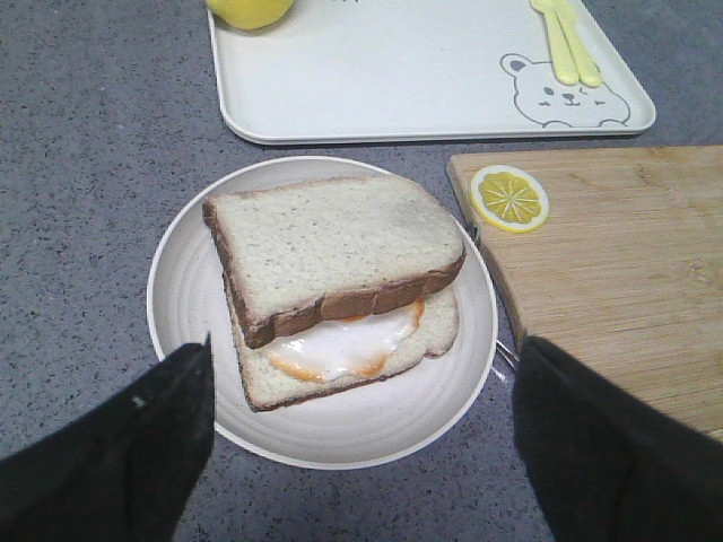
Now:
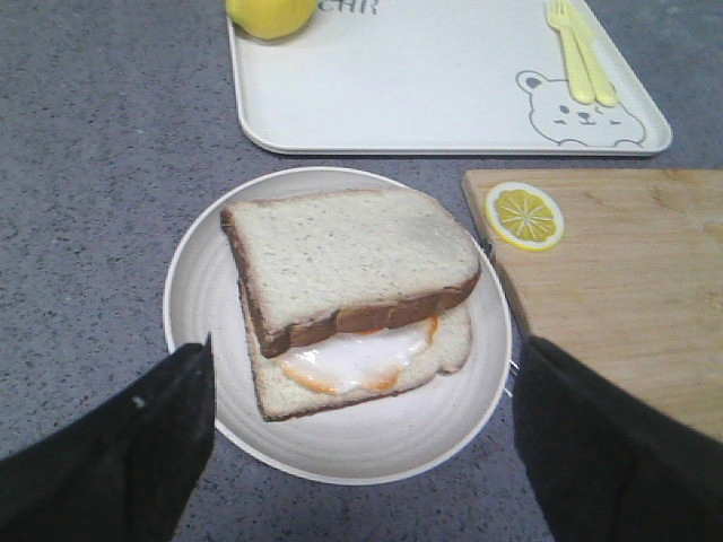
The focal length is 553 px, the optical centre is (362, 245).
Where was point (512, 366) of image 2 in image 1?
[499, 346]
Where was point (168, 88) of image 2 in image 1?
[148, 83]
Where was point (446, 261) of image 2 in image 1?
[431, 245]
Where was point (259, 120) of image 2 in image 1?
[241, 111]
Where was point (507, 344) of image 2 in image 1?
[494, 325]
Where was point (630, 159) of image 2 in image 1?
[615, 138]
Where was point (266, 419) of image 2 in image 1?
[253, 409]
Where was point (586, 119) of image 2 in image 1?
[571, 100]
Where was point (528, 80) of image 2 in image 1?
[512, 63]
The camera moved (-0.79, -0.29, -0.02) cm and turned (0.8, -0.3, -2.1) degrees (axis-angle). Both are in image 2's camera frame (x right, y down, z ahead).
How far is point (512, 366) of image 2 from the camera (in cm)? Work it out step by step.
Same point in image 1: (499, 346)
Lens distortion: small
With the camera's turn undone = (499, 346) rotated by (-0.8, 0.3, 2.1) degrees = (499, 359)
Shift in x = 499 − 512 = -13 px
Pixels from centre = 499 − 362 = 137 px
Depth = (focal length × move right − pixels from centre × move ahead) / shift = (553 × (-0.79) − 137 × (-0.02)) / (-13) = (-436.87 − (-2.74)) / (-13) = -434.13 / (-13) = 33.4 cm
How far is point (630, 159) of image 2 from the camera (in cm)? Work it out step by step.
Same point in image 1: (615, 138)
Lens distortion: small
With the camera's turn undone = (615, 138) rotated by (-0.8, 0.3, 2.1) degrees = (621, 155)
Shift in x = 621 − 630 = -9 px, too small to triangulate
Estimated depth ≈ 47.9 cm
